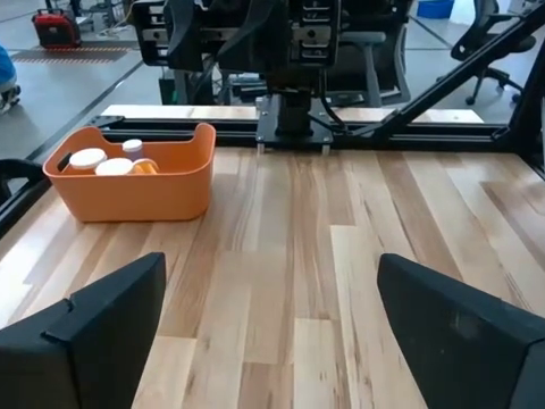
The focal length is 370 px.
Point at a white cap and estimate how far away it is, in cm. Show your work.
Position in the image: (86, 158)
Edges: (69, 158), (106, 158)
Apparent span = 106 - 69 = 37 px
Real span ≈ 5.0 cm
Distance from the camera = focal length · real span / apparent span = 370 · 5.0 / 37 = 50.0 cm
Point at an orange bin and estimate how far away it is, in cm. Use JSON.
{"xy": [167, 194], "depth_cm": 43.3}
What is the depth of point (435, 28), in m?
4.27
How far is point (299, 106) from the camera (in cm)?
58.6
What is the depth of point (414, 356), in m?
0.09
